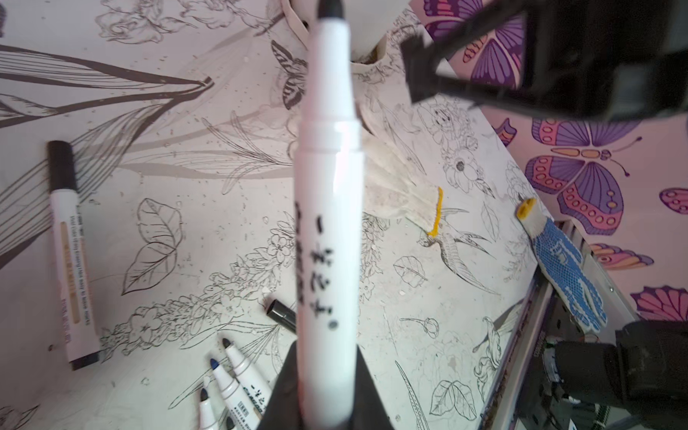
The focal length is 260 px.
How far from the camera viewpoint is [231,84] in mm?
253

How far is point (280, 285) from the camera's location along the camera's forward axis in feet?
0.72

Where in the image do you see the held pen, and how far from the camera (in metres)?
(328, 208), 0.046 metres

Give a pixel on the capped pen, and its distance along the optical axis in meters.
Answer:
(71, 256), 0.145 meters

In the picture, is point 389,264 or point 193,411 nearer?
point 193,411

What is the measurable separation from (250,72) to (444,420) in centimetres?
38.9

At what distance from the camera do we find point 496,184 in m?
0.46

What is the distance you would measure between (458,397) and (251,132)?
0.33m

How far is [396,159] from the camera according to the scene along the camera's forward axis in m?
0.33

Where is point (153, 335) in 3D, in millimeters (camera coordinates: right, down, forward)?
(-128, 76, 165)

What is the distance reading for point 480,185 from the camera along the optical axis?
434 mm

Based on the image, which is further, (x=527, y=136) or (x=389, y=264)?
(x=527, y=136)

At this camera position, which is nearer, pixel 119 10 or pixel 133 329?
pixel 133 329

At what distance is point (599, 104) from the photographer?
0.11m

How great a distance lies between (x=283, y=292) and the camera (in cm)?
21.9

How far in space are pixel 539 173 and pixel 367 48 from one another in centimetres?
43.6

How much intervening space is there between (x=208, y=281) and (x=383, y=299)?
0.17 m

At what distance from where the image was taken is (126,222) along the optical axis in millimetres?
175

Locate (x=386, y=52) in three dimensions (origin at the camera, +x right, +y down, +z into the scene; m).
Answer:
(0.066, -0.246, 0.418)
